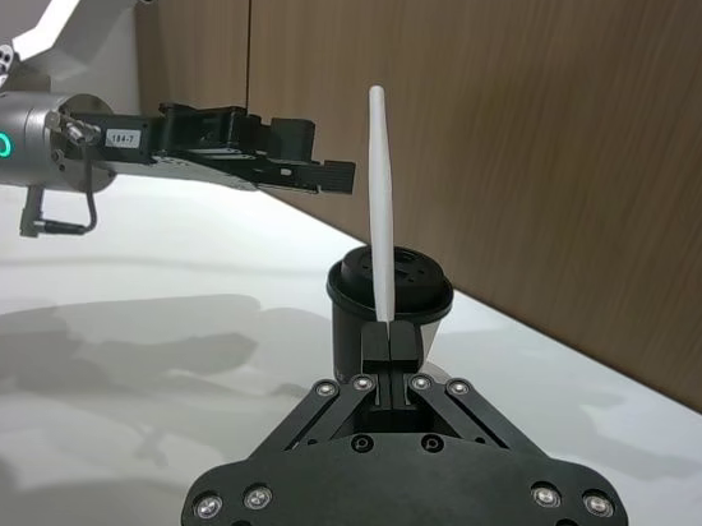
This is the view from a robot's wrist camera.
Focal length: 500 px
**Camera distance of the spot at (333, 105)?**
~62.8 cm.

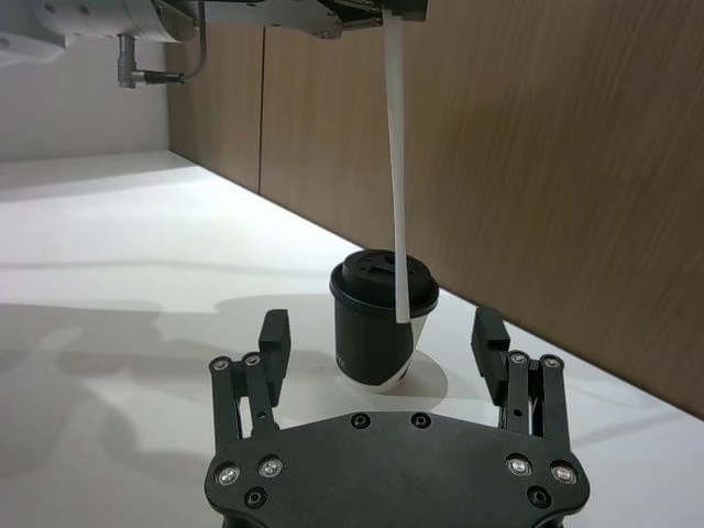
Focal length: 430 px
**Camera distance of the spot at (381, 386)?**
~37.0 cm.

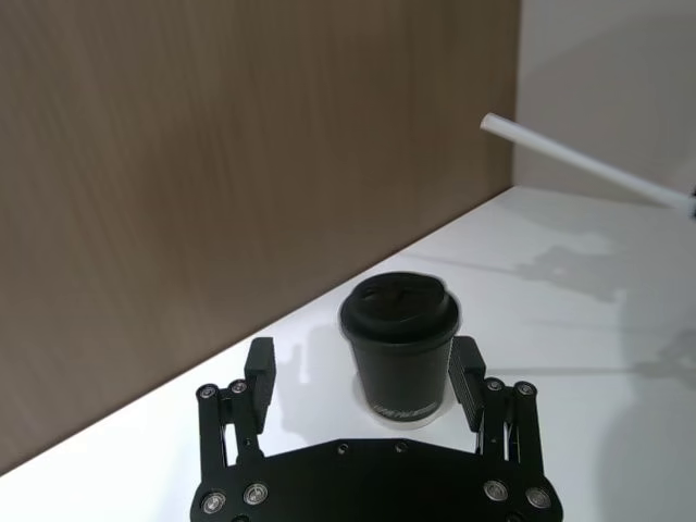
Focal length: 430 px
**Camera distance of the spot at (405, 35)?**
~51.8 cm.

